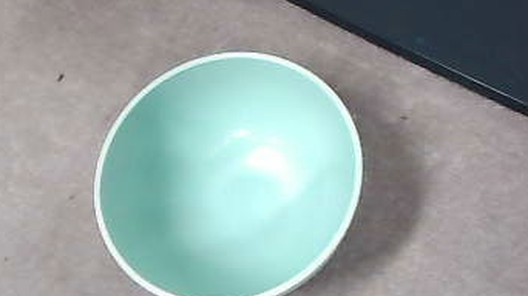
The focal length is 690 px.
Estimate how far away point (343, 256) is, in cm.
33.7
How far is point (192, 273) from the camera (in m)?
0.333
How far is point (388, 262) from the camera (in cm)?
32.9
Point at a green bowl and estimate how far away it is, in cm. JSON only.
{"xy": [230, 179], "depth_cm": 35.6}
